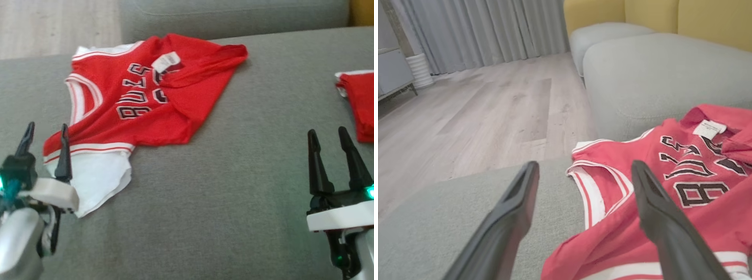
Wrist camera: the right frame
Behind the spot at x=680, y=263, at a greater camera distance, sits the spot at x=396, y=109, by 218.3cm.
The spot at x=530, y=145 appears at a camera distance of 119.5cm.
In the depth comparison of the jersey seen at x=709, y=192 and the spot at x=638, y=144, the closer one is the jersey seen at x=709, y=192.
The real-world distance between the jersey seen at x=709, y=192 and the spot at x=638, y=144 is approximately 13.9cm.
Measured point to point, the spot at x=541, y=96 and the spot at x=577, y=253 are 171.0cm apart.
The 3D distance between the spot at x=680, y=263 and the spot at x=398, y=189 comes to 127.8cm.
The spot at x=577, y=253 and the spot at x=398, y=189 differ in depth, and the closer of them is the spot at x=577, y=253.
